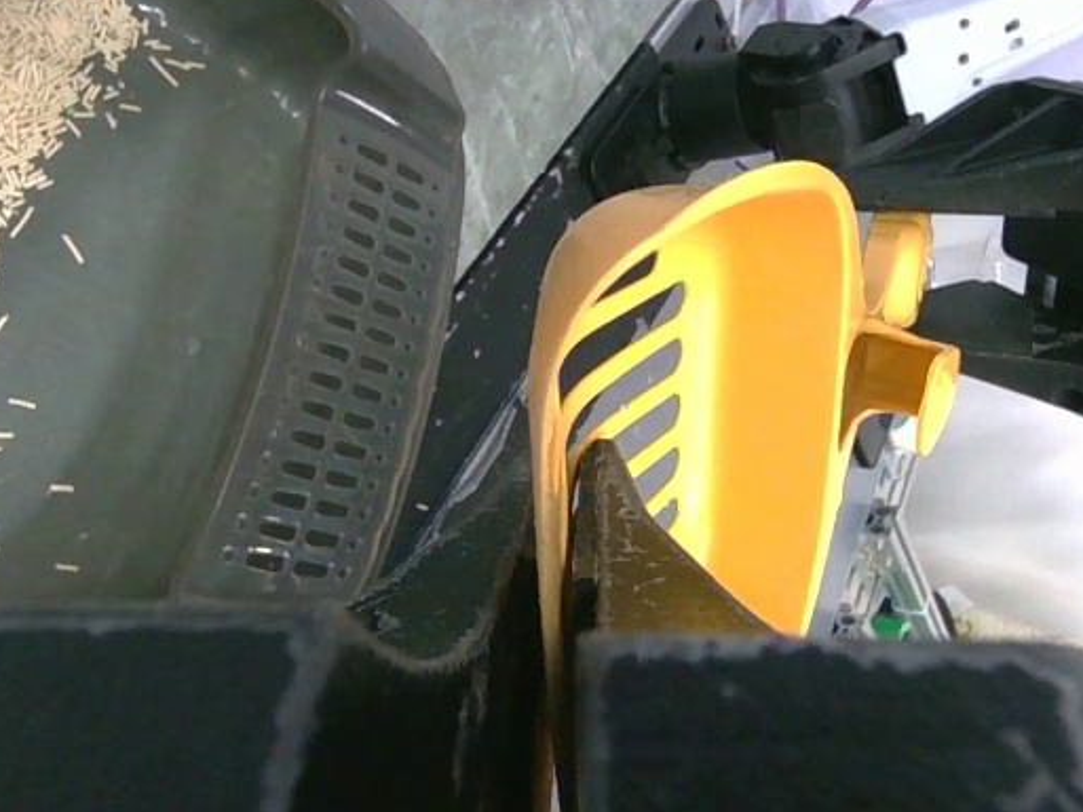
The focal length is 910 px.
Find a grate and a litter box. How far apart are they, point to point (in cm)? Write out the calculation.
Grate: at (332, 435), depth ≈ 29.8 cm
Litter box: at (220, 357), depth ≈ 34.2 cm
Offset in the image plane ≈ 6.1 cm
Depth offset = 34.2 − 29.8 = 4.4 cm
Straight-line distance = √(offset in the image plane² + depth offset²) = √(6.1² + 4.4²) = 7.5 cm
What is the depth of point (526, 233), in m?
0.48
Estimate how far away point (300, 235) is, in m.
0.29
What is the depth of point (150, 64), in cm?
32.0
